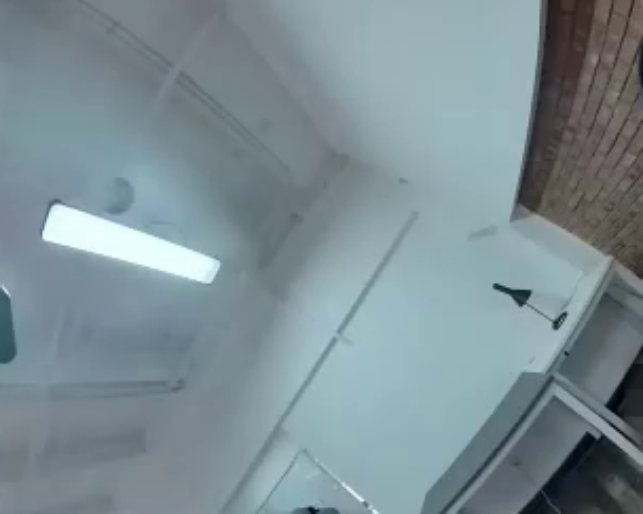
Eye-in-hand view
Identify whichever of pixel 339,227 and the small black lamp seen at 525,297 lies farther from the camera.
Pixel 339,227.
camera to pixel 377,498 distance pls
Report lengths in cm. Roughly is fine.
Depth: 193 cm.
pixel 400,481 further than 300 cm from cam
No
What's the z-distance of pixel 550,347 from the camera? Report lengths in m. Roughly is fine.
Roughly 1.51 m from the viewpoint.
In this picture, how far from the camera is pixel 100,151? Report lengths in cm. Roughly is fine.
Close to 152 cm.
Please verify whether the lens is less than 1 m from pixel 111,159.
No
